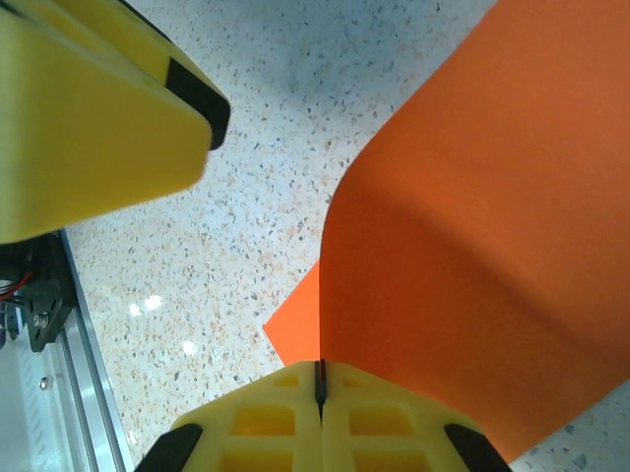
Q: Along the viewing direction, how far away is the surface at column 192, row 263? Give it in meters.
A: Around 0.218 m
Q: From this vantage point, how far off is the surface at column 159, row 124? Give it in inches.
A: Around 2.8 in
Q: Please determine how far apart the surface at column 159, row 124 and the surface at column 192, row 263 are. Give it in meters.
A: Around 0.156 m
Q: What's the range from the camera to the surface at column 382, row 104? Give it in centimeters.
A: Around 15.6 cm
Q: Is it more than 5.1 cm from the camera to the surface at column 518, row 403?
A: Yes
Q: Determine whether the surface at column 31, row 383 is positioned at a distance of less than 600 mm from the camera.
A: Yes
